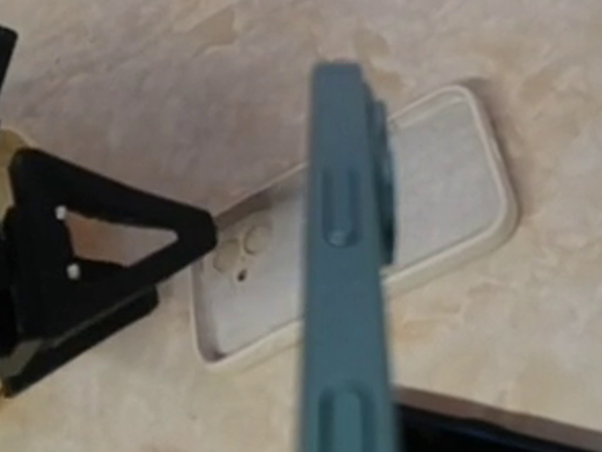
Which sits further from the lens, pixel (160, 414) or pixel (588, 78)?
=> Pixel (160, 414)
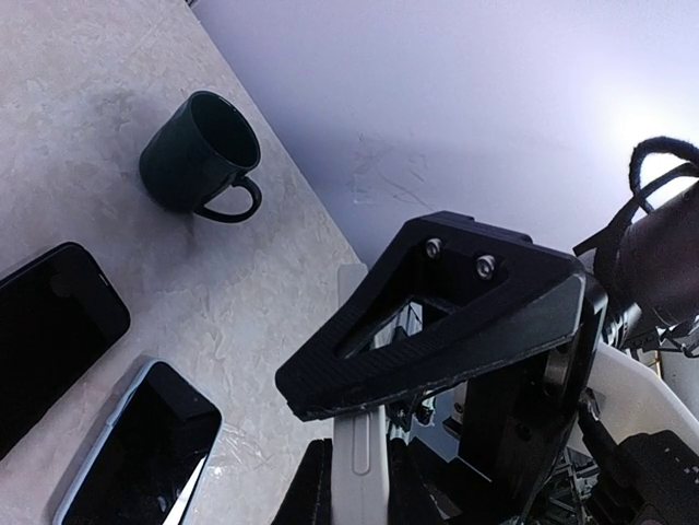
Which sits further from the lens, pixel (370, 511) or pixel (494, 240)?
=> Pixel (494, 240)
